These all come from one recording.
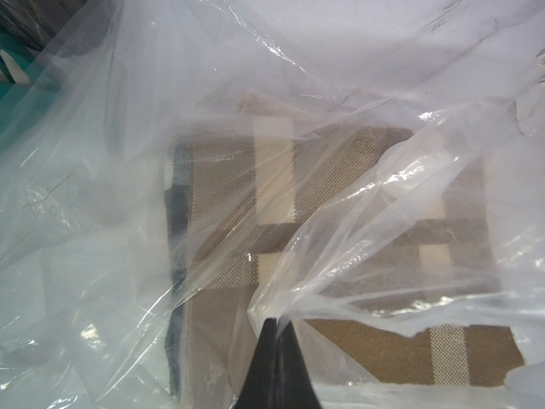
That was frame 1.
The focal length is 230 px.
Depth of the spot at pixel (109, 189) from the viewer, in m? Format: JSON {"value_m": 0.228}
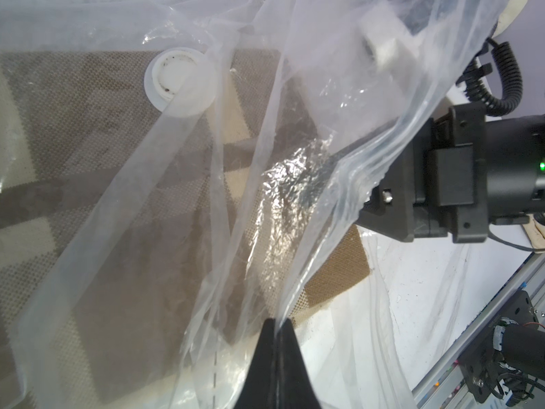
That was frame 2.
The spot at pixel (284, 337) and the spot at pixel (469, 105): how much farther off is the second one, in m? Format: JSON {"value_m": 0.039}
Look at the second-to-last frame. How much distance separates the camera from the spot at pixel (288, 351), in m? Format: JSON {"value_m": 0.075}
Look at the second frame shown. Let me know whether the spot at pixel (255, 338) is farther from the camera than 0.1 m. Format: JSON {"value": true}
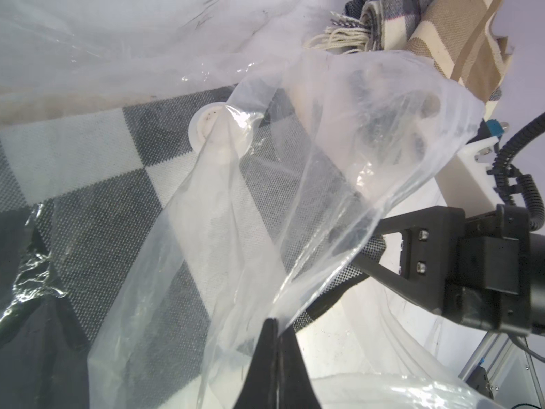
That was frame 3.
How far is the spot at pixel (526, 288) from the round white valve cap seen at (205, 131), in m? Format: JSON {"value_m": 0.282}
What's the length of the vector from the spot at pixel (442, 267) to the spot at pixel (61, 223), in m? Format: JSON {"value_m": 0.301}
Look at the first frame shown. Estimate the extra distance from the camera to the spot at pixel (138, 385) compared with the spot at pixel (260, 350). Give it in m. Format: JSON {"value_m": 0.143}
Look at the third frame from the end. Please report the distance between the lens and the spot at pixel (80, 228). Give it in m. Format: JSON {"value_m": 0.224}
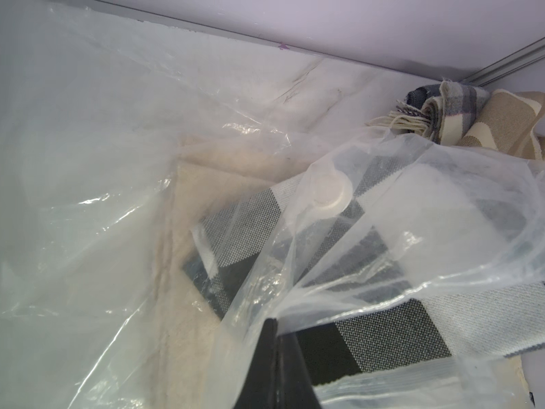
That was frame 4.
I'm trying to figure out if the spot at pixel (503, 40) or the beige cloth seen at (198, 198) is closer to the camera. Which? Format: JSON {"value": "beige cloth seen at (198, 198)"}
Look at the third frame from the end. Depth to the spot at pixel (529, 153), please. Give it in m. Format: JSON {"value_m": 0.119}
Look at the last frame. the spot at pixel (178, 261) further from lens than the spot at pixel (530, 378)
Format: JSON {"value": false}
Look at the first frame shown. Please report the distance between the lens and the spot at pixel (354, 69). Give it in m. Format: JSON {"value_m": 0.267}
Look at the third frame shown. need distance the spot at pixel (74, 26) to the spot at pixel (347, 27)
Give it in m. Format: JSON {"value_m": 0.325}
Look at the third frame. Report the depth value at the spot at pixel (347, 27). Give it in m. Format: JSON {"value_m": 0.326}
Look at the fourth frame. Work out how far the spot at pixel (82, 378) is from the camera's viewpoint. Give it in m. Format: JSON {"value_m": 0.197}
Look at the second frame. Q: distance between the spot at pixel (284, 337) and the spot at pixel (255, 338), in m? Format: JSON {"value_m": 0.143}
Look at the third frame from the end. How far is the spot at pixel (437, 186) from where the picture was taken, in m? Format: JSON {"value_m": 0.124}
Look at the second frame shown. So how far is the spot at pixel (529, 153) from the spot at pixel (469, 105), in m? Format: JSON {"value_m": 0.041}
